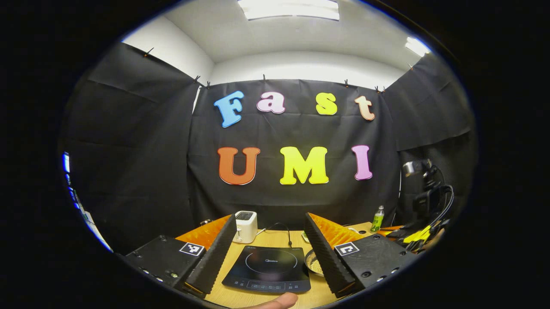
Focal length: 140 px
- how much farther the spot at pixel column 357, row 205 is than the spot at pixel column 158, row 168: 7 inches.
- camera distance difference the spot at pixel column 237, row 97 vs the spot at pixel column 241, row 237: 21 inches.
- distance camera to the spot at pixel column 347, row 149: 37 inches.
